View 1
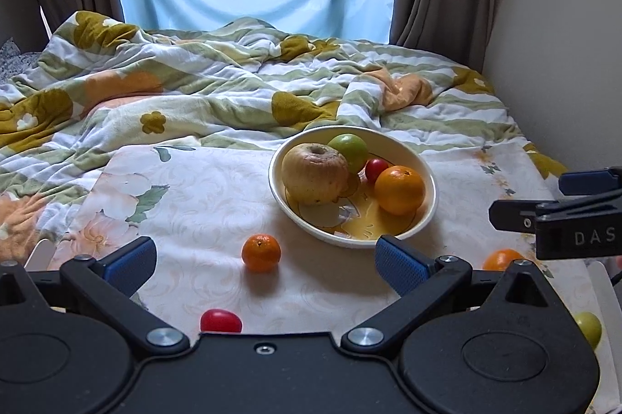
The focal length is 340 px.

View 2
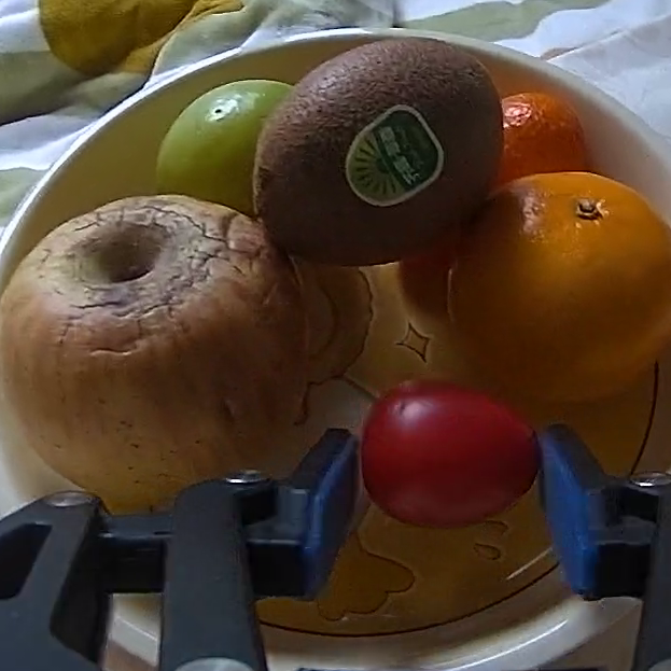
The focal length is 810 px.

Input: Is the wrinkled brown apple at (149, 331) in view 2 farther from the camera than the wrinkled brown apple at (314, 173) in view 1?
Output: No
